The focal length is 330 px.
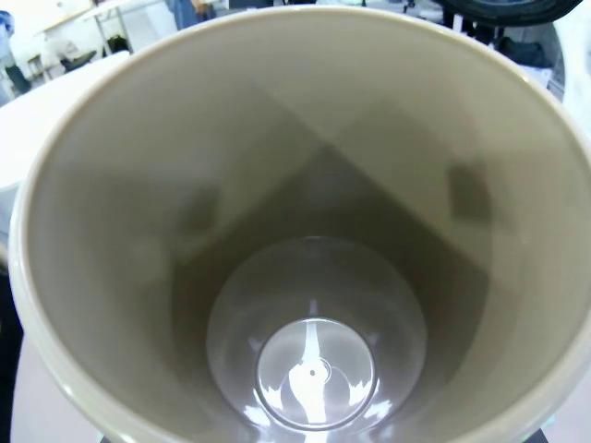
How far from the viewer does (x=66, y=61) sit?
99.58 inches

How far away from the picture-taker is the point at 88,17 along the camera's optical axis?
6.759 ft

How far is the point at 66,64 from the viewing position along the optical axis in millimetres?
2532

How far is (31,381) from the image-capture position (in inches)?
9.45

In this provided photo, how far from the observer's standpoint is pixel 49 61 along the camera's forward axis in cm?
242.2

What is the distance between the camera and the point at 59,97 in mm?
775

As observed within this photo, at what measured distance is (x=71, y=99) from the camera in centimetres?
73.6

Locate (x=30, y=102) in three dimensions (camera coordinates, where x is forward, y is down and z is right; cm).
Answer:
(82.2, -41.9, -89.4)

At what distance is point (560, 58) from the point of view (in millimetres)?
2056

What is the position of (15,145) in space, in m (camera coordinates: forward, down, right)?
(0.627, -0.210, -0.722)

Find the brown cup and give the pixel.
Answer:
(315, 276)
